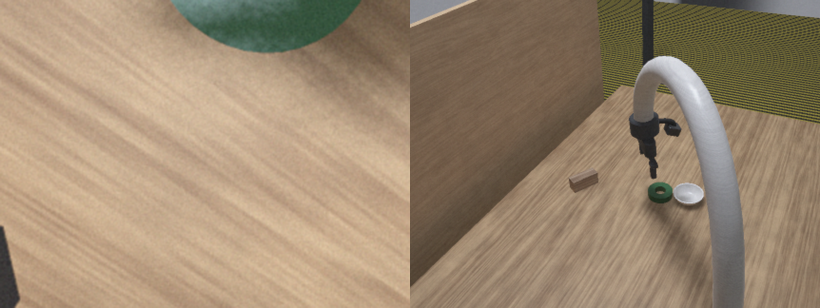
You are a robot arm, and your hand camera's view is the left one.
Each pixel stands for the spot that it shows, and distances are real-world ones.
Find the distance between the point at (144, 244) and the point at (372, 48).
=> 0.120 metres
If I drew a straight line from the point at (29, 214) to the point at (406, 227), how long would it be?
=> 0.149 metres
Of the point at (205, 293) and the point at (372, 48), which sits deeper in the scene?
=> The point at (205, 293)
Of the two, the point at (331, 16) and the point at (406, 227), which is closest to the camera?
=> The point at (331, 16)
Between the point at (205, 293) and the point at (354, 196), how far is it?
=> 0.075 metres
Give the depth of the point at (354, 196) relative to the camera.
=> 0.241 metres
Depth reading at the point at (144, 244)?
=> 0.263 metres
